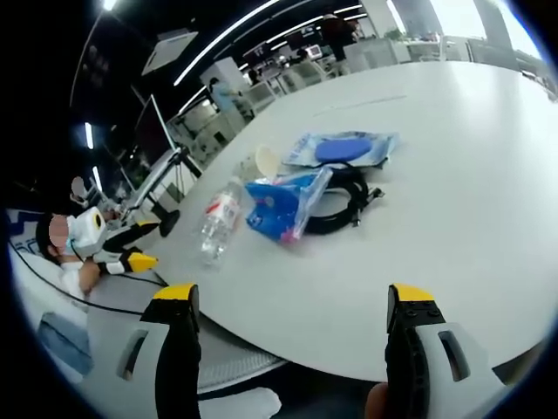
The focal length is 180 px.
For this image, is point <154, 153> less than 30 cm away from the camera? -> No
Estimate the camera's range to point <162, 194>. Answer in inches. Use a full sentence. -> In camera coordinates, point <162, 194> has a depth of 68.8 in.
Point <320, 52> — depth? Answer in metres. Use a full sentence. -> From the lens, point <320, 52> is about 2.511 m away.
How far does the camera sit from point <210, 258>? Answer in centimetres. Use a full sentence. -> The distance from the camera to point <210, 258> is 26.3 cm.
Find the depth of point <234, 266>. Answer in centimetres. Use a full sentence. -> From the lens, point <234, 266> is about 25.4 cm away.
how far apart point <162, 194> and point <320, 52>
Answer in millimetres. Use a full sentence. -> The real-world distance between point <162, 194> and point <320, 52> is approximately 3418 mm.
